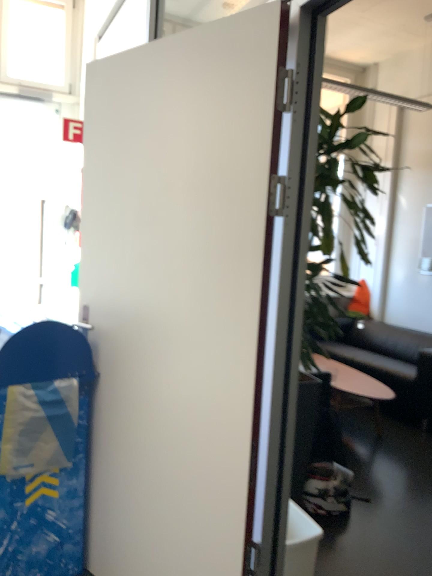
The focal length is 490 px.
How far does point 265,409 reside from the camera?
1510 millimetres

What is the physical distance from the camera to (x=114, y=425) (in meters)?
1.89

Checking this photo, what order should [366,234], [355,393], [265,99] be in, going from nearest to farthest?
[265,99] → [366,234] → [355,393]

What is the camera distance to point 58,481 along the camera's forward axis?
6.19ft

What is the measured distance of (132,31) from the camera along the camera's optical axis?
3125 millimetres

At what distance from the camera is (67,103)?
4.43m

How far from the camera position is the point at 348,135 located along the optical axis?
235 cm

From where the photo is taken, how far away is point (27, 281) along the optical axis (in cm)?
450

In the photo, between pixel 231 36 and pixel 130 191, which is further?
pixel 130 191

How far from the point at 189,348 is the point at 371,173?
139 cm

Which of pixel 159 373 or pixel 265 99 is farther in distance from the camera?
pixel 159 373

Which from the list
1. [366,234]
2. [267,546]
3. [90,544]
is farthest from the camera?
[366,234]

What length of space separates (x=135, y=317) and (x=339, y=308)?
3.45 ft

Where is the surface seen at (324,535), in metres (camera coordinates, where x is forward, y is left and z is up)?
(2.39, -0.52, -1.22)

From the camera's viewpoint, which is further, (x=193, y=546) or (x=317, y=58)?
(x=193, y=546)

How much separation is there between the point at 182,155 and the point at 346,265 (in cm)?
112

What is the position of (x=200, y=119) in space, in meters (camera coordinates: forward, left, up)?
(1.56, 0.05, 0.54)

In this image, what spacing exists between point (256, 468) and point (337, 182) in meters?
1.33

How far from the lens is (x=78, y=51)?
4.41 metres

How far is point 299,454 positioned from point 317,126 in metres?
1.61

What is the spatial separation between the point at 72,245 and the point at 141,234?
9.94 ft

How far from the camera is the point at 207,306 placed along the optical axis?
156cm

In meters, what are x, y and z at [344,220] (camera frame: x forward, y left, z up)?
(2.32, -0.61, 0.31)
